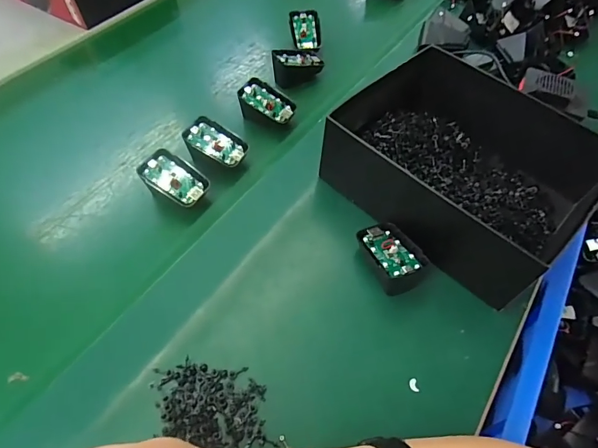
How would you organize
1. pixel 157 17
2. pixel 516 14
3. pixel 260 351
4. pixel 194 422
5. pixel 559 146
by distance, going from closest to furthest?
pixel 194 422
pixel 260 351
pixel 559 146
pixel 516 14
pixel 157 17

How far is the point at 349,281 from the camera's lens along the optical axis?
1.294 feet

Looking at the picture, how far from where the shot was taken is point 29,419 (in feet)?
1.161

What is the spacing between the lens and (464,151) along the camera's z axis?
475 millimetres

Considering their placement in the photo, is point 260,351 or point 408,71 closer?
point 260,351

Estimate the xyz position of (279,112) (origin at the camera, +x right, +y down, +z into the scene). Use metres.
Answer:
(-0.023, -0.136, 0.499)

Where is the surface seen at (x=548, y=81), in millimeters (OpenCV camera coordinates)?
(294, -168, 485)

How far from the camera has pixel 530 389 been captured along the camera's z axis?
378 mm

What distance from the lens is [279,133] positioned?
0.514 meters

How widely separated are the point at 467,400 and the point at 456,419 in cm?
1.9

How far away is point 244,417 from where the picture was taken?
1.061 ft

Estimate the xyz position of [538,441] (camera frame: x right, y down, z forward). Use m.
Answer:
(0.261, 0.237, 0.448)

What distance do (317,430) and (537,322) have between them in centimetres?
25.8

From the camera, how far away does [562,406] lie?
1.613 feet

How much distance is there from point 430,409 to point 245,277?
19.5 centimetres

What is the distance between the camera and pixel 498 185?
45.1cm

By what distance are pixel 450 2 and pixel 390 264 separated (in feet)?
1.695

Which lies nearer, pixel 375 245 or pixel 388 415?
pixel 388 415

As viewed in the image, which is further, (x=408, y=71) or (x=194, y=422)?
(x=408, y=71)

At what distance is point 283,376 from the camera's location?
34.7 cm

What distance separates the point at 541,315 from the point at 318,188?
26.8cm

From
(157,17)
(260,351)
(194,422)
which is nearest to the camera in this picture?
(194,422)

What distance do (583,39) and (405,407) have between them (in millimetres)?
620
